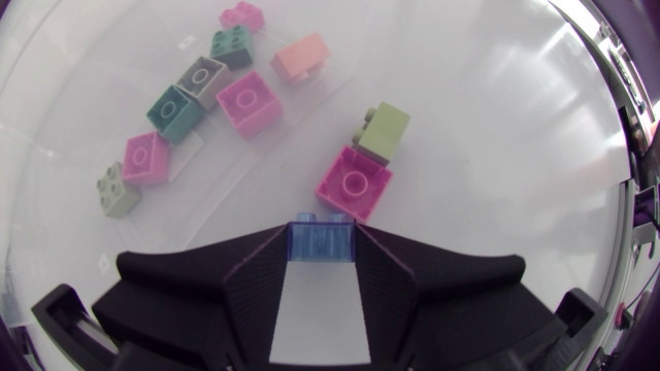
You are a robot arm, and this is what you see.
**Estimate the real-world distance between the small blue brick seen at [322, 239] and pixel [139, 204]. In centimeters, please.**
Roughly 15 centimeters in a straight line.

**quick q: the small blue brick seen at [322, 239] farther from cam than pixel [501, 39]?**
no

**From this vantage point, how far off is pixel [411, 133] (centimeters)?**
The depth is 15 centimeters.

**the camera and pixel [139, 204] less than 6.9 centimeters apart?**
no

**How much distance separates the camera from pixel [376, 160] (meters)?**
Estimated at 0.12 meters.

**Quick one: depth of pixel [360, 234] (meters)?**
I'd estimate 0.09 meters.

